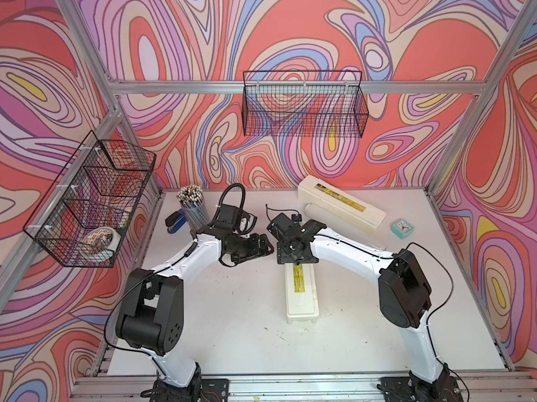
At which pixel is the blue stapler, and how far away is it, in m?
(173, 220), 1.064 m
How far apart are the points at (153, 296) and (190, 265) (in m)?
0.083
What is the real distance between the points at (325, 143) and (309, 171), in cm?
13.9
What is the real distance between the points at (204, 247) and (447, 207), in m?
1.005
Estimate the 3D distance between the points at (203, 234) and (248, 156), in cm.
56.5
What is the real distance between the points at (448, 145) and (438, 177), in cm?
15.2
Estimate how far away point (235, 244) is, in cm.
76.9
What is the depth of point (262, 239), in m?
0.840
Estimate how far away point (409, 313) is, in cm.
52.9
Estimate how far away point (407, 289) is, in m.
0.556
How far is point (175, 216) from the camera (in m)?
1.078
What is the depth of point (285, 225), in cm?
73.7
